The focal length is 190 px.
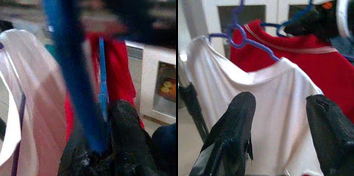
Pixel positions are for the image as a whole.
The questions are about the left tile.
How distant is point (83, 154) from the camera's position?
2.39 inches

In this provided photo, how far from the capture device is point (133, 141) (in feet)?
0.203

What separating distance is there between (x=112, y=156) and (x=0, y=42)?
0.245m

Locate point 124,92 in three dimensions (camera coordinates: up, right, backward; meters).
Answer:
(-0.002, 0.021, -0.110)

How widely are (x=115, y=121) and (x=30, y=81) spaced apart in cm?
23.3

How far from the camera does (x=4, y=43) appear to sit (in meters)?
0.268

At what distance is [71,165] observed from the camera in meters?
0.060

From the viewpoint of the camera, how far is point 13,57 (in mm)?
274

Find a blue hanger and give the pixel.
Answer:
[69, 69]

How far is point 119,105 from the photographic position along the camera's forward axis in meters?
0.080

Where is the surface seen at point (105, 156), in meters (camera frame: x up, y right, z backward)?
(-0.023, 0.006, -0.062)

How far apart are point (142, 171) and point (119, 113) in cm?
2.5

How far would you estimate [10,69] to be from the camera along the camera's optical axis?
258 millimetres

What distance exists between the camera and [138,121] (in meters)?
0.074

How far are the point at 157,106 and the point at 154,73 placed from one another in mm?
246
